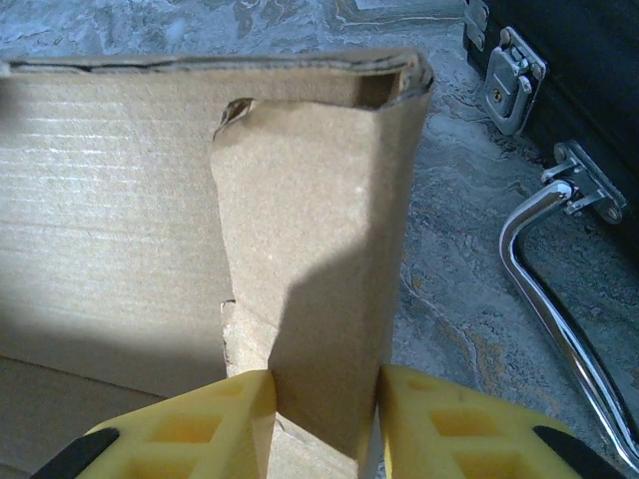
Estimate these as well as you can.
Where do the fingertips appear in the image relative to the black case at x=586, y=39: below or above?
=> Below.
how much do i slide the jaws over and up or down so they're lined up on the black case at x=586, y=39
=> Right by 3.3 in; up by 3.0 in.
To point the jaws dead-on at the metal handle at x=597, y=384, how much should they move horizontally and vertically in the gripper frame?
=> Right by 3.7 in; down by 1.1 in.
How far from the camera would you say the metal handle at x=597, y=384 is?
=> 5.2 in.
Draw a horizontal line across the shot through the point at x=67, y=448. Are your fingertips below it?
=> No.
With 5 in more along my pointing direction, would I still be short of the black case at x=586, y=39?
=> No.
